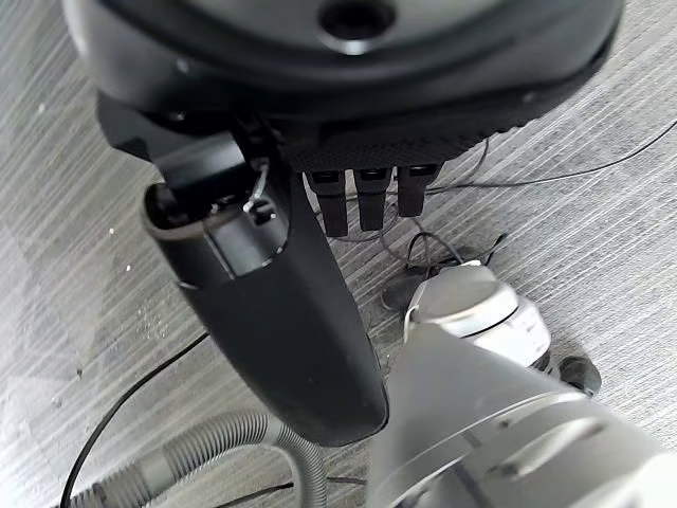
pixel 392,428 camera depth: 15.6 cm
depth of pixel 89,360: 81.4 cm
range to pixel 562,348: 55.4 cm
